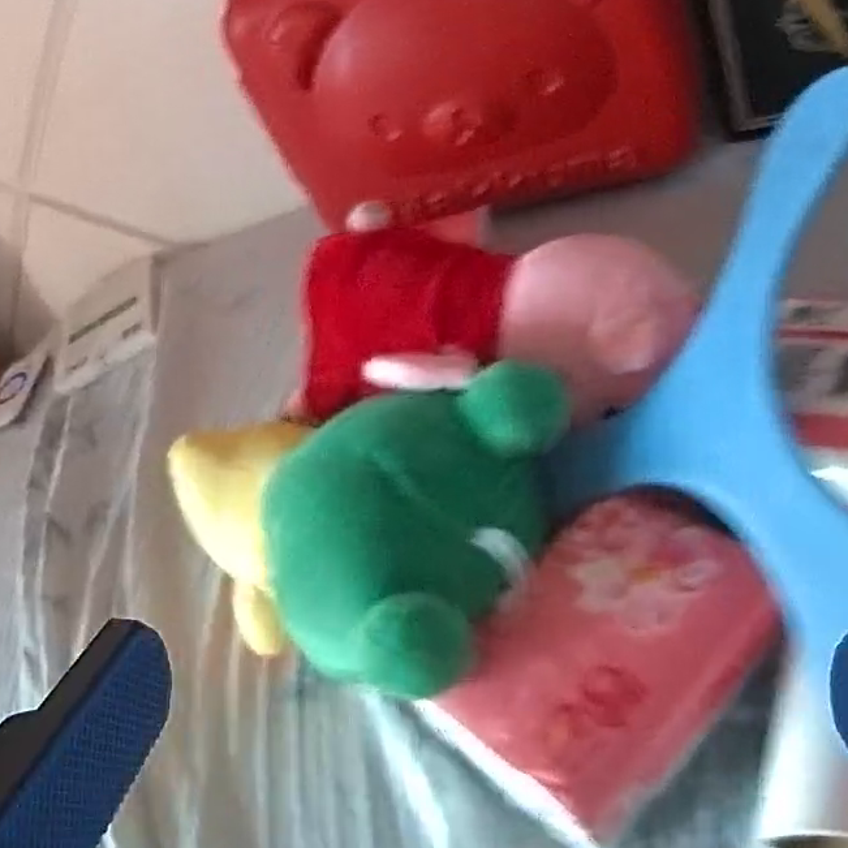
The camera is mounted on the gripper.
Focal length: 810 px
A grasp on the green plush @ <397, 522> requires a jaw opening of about 10cm.
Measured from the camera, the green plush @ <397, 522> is 26cm away.
